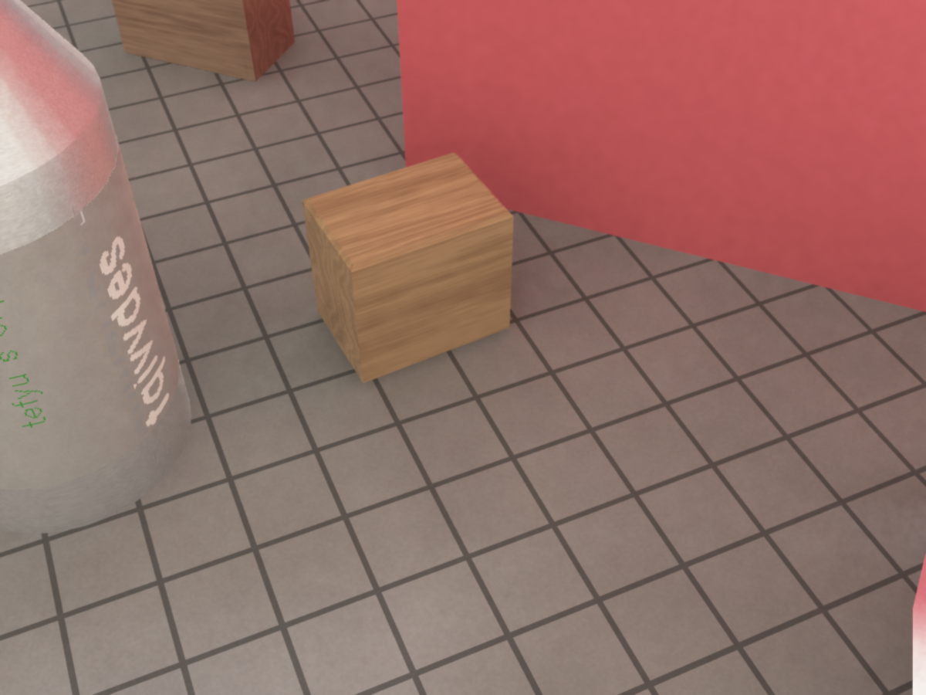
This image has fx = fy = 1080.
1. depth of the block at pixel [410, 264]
233 mm.
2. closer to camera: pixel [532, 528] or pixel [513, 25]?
Pixel [532, 528].
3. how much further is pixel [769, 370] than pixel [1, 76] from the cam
87 mm.
